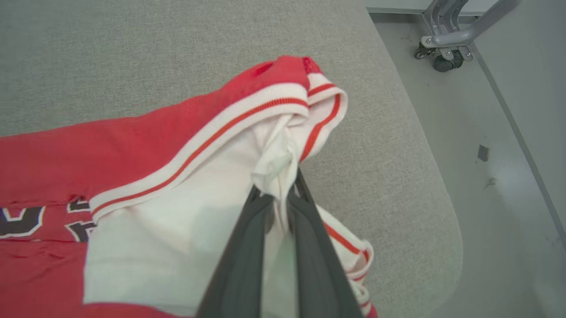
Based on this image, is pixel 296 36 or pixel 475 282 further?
pixel 475 282

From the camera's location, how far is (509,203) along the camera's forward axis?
1.858ft

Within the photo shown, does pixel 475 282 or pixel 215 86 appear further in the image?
pixel 475 282

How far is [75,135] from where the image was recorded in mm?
166

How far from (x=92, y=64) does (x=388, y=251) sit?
32.4 centimetres

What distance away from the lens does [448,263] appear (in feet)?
0.648

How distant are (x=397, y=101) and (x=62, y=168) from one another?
31.9 centimetres

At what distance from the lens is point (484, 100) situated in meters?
0.637

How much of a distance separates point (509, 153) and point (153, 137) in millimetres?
892

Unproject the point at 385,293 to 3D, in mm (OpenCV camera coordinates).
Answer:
(88, 117, 180)

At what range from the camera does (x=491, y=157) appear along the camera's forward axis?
0.593 meters

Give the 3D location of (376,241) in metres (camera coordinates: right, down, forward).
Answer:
(0.084, 0.076, 0.192)

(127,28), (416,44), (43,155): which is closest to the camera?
(43,155)

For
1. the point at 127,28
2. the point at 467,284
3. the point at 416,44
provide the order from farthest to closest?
the point at 416,44 > the point at 467,284 > the point at 127,28

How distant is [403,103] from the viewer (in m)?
0.246

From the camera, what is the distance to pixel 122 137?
6.90 inches

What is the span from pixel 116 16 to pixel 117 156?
0.161 metres

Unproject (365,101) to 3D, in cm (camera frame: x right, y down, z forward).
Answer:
(9.1, -5.9, 23.5)

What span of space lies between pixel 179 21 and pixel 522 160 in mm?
924

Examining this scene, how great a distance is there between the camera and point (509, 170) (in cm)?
59.5

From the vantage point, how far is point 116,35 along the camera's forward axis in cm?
21.1

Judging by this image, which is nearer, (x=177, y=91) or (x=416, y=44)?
(x=177, y=91)

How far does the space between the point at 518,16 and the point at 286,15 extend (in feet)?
2.402
